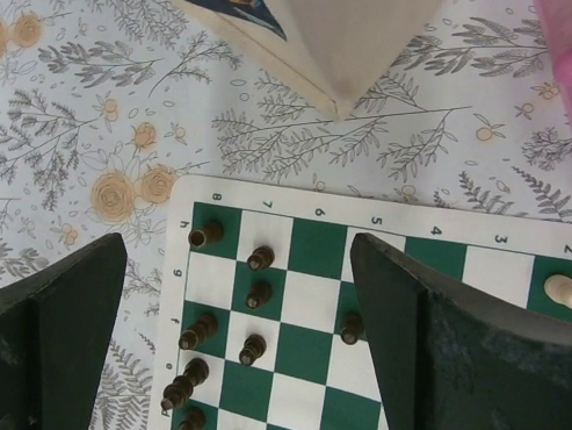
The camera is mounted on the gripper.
From the tips of the fingers, how far forward along the approach axis is the board near (x=306, y=405)?
=> 0.6cm.
Compared with the jaws, is the board near (x=306, y=405) on the left or the right?
=> Right.
How far am I from the small dark brown chess pawn near (x=254, y=346), measured at the fingertips?
=> 18.6cm.
Is the stray pawn near (x=262, y=258) still farther away than 3cm along the line the tool tip is pointing? (yes/no)
=> Yes.
From the wrist camera view, is the stray pawn near (x=262, y=258) on the gripper's left side? (yes/no)
=> No.
